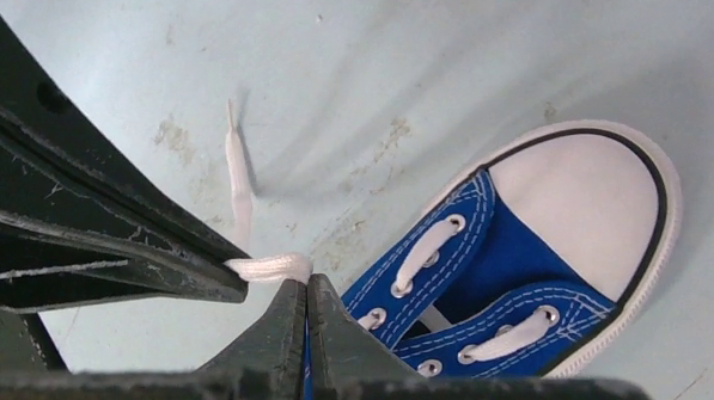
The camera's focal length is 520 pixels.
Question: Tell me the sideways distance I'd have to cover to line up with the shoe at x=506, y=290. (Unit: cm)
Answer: right 7.8 cm

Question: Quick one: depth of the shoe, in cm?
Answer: about 20.0 cm

